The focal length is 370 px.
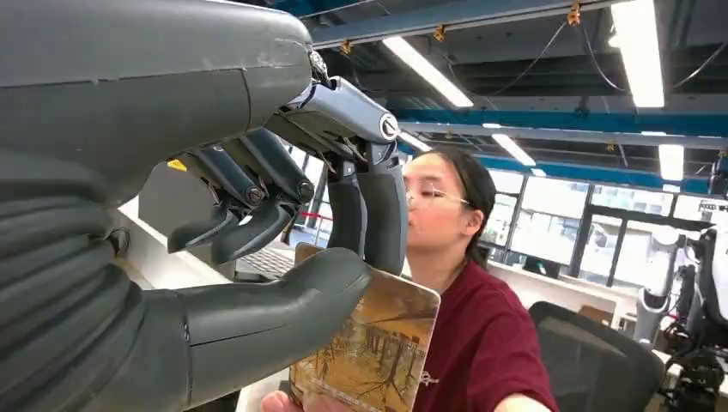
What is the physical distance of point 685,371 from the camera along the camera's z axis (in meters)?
1.302

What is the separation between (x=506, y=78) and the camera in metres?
2.663

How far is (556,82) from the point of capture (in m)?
2.498

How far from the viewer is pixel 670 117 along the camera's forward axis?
2.482 metres

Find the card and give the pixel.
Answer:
(369, 352)

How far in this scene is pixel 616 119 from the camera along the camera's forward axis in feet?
8.704
